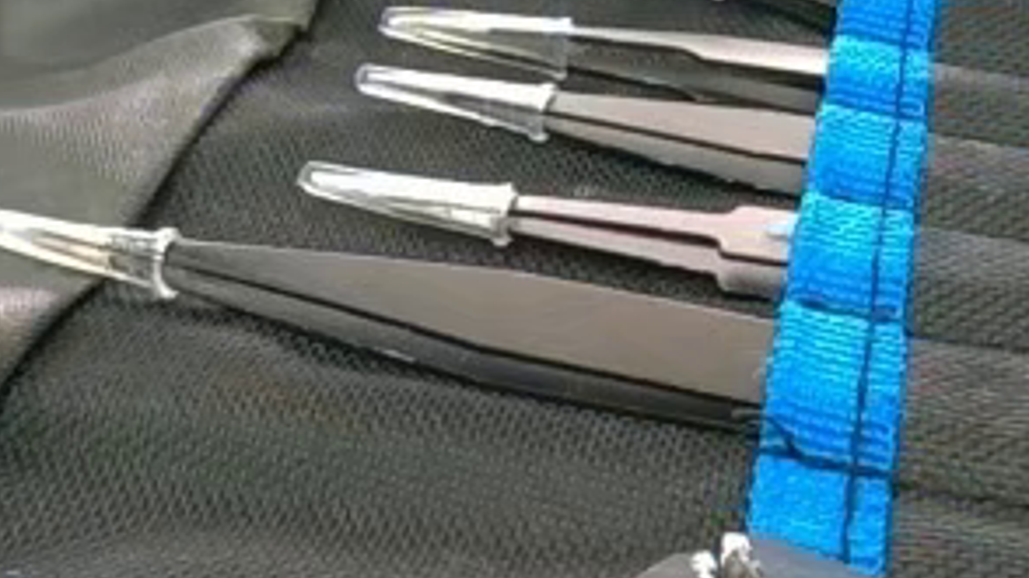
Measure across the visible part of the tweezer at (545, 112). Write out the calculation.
Physical size ~ 5.9 cm
Edge pixels: (357, 81), (805, 156)
Size in pixels = sqrt((805 - 357)**2 + (156 - 81)**2) = 454 px
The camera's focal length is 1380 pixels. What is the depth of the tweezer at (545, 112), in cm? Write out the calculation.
Depth = focal length * physical size / size in pixels = 1380 * 5.9 / 454 = 17.9 cm
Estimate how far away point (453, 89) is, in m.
0.178
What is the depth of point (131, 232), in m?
0.157
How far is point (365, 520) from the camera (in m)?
0.134
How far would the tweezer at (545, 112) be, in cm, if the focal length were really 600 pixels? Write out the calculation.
Depth = focal length * physical size / size in pixels = 600 * 5.9 / 454 = 7.8 cm
